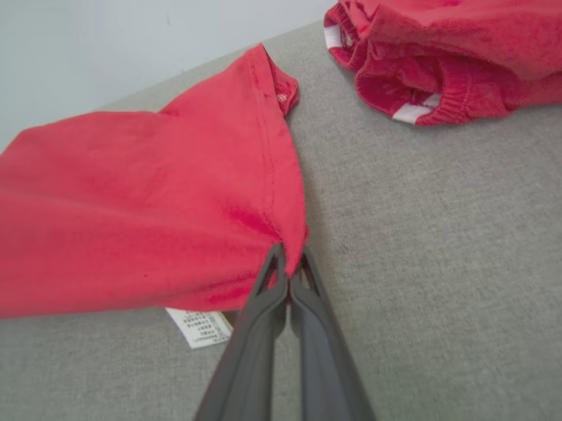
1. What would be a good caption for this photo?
A gripper takes hold of red fabric on a grey surface.
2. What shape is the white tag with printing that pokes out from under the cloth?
The visible part of the tag looks roughly rectangular.
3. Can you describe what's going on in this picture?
A dark gripper is pinching the edge of a piece of red fabric, which stretches off to the left over a grey, textured surface. Another bunched-up red piece with white patches on its ribbed edge lies at the top right. A pale area fills the upper left corner.
4. quick q: the red garment located at x=124, y=204 under 8 centimetres from the cam?
No
5. How far would I have to move to get from the spot at pixel x=236, y=256 to the spot at pixel x=243, y=164 in a straight line in centimetres?
6
6. What depth does the camera see the white care label located at x=199, y=328 at in centimetres?
14
7. Estimate the real-world distance between the white care label located at x=199, y=328 and the red garment located at x=124, y=204. Report lengths in centimetres.
9
